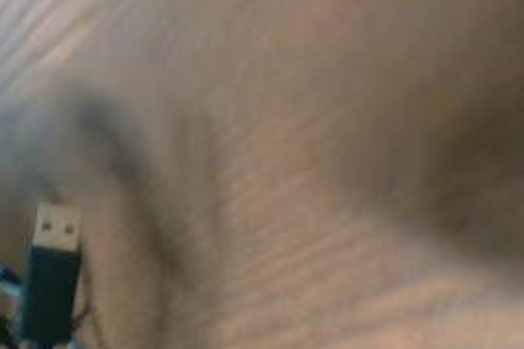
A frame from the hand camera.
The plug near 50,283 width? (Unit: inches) about 0.5 inches
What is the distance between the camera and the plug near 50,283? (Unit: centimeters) about 17.4 centimeters
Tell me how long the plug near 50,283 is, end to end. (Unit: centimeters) about 4.0 centimeters
